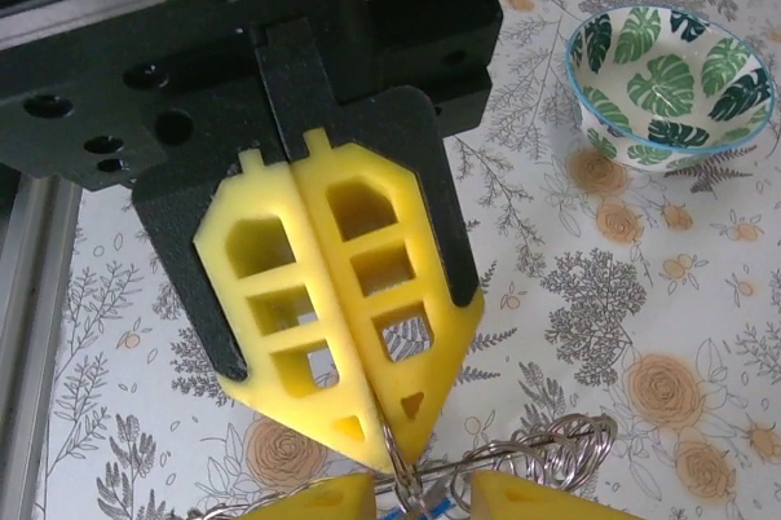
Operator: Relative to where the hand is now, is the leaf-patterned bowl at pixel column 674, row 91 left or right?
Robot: Right
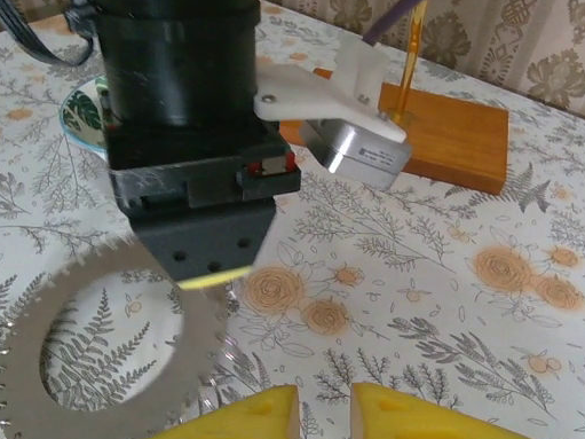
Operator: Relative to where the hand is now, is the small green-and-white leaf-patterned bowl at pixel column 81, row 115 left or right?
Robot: Left
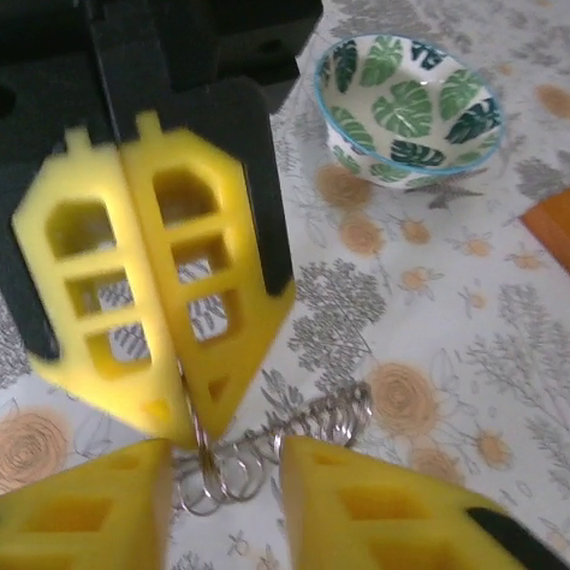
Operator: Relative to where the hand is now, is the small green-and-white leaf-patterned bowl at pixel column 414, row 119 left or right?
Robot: Right
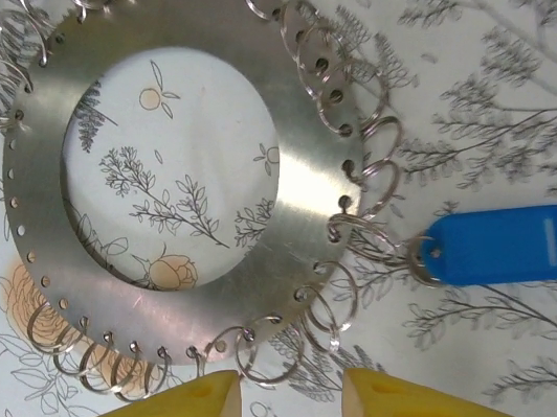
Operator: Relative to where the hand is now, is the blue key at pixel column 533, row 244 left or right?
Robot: Right
